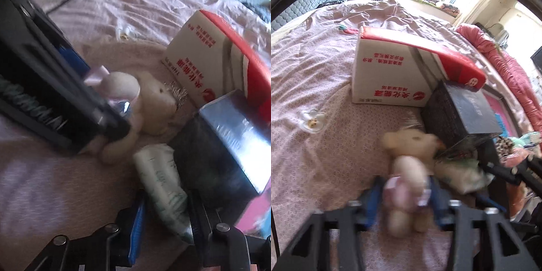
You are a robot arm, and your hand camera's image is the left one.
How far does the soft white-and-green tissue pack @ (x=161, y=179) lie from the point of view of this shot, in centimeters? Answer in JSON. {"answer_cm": 10.1}
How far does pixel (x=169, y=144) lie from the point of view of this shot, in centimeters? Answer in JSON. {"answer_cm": 13.5}
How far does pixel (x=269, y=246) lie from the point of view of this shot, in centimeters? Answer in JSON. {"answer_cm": 4.6}
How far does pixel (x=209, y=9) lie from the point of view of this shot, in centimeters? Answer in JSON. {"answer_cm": 34.5}
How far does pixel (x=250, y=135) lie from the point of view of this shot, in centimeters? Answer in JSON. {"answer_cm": 10.3}
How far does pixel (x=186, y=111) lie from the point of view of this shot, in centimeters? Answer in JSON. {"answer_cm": 17.5}
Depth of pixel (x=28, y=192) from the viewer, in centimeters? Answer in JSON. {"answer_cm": 9.6}
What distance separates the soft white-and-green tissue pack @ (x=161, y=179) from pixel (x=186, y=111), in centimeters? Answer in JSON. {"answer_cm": 9.7}
